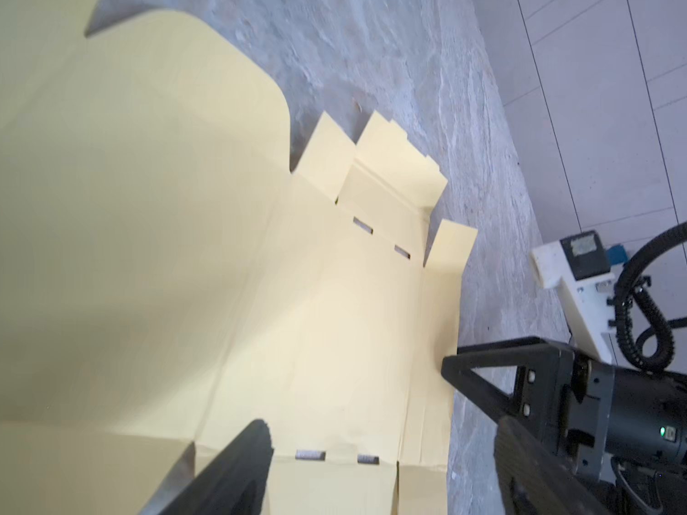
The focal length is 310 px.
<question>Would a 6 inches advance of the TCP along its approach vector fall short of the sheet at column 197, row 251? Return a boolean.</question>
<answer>false</answer>
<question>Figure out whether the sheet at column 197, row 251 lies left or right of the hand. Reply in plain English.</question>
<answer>To center on the sheet at column 197, row 251, the arm must translate left.</answer>
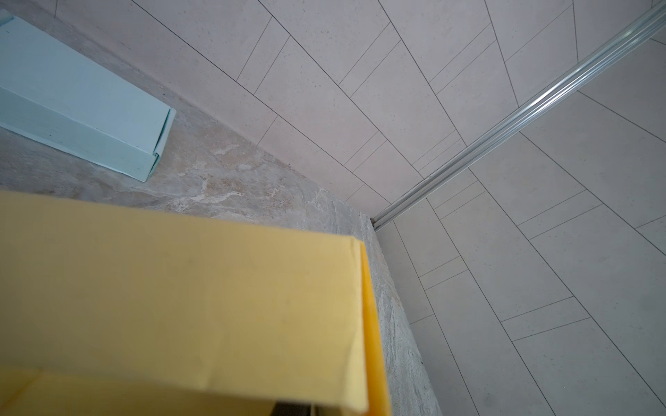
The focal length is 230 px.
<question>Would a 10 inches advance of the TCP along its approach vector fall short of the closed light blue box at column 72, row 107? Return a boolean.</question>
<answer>false</answer>
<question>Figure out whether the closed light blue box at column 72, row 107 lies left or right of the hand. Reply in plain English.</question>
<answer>To center on the closed light blue box at column 72, row 107, the arm must translate left.</answer>
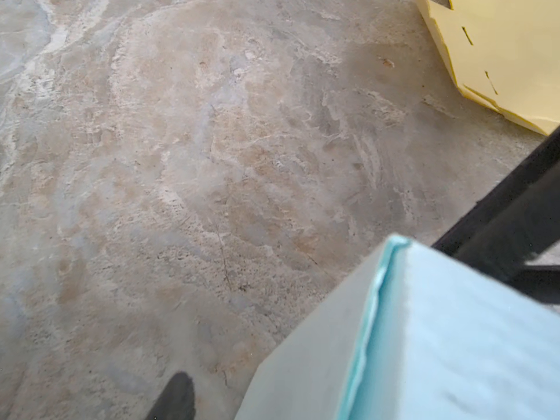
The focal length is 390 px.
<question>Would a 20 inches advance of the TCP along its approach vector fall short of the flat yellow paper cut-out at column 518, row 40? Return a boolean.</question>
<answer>false</answer>
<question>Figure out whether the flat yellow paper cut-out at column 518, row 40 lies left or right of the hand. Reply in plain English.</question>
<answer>To center on the flat yellow paper cut-out at column 518, row 40, the arm must translate right.</answer>
